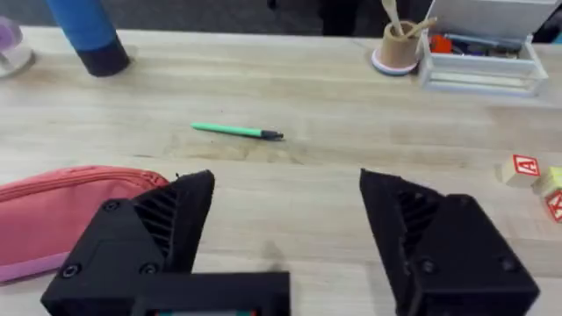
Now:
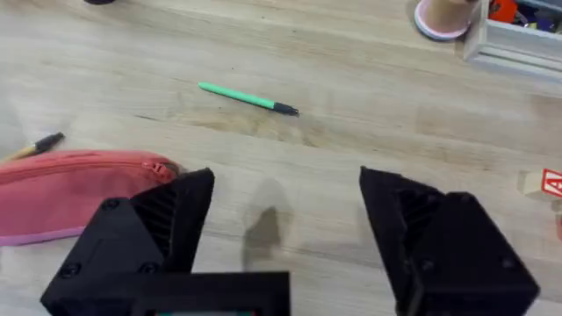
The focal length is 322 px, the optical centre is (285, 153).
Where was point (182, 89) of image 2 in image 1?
[177, 131]
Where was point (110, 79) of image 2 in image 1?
[111, 129]
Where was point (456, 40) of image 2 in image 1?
[410, 74]
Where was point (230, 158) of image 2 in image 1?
[223, 181]
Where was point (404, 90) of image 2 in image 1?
[375, 113]
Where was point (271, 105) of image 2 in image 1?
[258, 133]
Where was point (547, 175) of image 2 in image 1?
[518, 160]
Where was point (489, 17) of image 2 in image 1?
[431, 51]
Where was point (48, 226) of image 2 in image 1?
[40, 252]
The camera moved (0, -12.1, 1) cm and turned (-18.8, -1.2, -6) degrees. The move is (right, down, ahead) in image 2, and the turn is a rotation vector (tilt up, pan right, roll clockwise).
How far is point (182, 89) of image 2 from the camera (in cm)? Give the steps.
Match in image 1: (177, 131)
Lens distortion: small
With the camera's turn undone = (177, 131) rotated by (18.8, 1.2, 6) degrees = (184, 7)
Disparity in y = 7 − 89 = -82 px
Pixels from centre = 7 − 153 = -146 px
Depth = (focal length × move down − pixels from centre × move ahead) / disparity = (322 × (-12.1) − (-146) × 1) / (-82) = (-3896.2 − (-146)) / (-82) = -3750.2 / (-82) = 45.7 cm
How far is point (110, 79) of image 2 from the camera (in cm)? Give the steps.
Match in image 1: (111, 129)
Lens distortion: small
With the camera's turn undone = (111, 129) rotated by (18.8, 1.2, 6) degrees = (113, -3)
Disparity in y = -3 − 79 = -82 px
Pixels from centre = -3 − 153 = -156 px
Depth = (focal length × move down − pixels from centre × move ahead) / disparity = (322 × (-12.1) − (-156) × 1) / (-82) = (-3896.2 − (-156)) / (-82) = -3740.2 / (-82) = 45.6 cm
